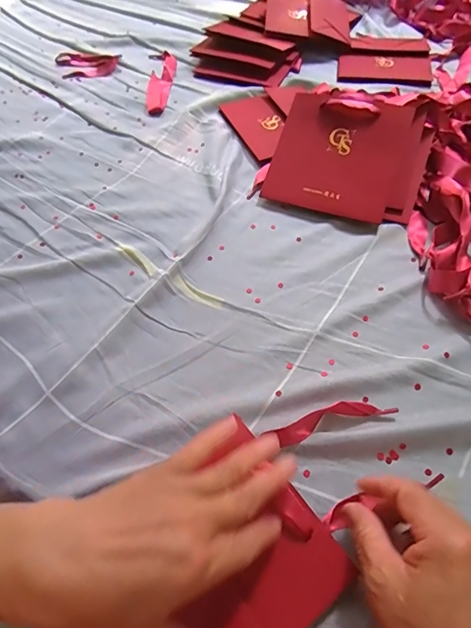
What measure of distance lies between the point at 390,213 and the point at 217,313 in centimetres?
22.9

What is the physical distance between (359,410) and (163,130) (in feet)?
1.512

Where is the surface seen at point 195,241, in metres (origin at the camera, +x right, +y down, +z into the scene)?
(-0.042, -0.076, 0.436)

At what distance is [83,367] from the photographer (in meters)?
0.372

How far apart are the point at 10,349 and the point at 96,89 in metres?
0.479

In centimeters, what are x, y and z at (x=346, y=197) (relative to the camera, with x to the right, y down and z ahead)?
(12.6, -13.2, 47.0)

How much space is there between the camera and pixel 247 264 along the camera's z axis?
1.447 feet

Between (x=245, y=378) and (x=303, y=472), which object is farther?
(x=245, y=378)

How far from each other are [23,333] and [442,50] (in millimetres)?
775

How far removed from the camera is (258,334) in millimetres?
388

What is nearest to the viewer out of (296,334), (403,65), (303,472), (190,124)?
(303,472)

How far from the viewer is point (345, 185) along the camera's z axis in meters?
0.472

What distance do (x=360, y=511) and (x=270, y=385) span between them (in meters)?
0.121

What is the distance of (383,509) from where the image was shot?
293mm

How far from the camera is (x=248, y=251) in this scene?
1.480 ft

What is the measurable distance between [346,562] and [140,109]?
2.040 feet

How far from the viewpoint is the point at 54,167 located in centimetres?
54.9

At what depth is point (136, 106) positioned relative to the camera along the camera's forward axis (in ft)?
2.046

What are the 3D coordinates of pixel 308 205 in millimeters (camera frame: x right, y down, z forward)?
(85, -126, 481)

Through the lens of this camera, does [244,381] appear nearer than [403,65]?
Yes

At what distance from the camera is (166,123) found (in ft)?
1.938

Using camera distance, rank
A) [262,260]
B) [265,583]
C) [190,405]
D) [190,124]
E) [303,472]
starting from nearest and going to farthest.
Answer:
1. [265,583]
2. [303,472]
3. [190,405]
4. [262,260]
5. [190,124]

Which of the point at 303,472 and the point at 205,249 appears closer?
the point at 303,472
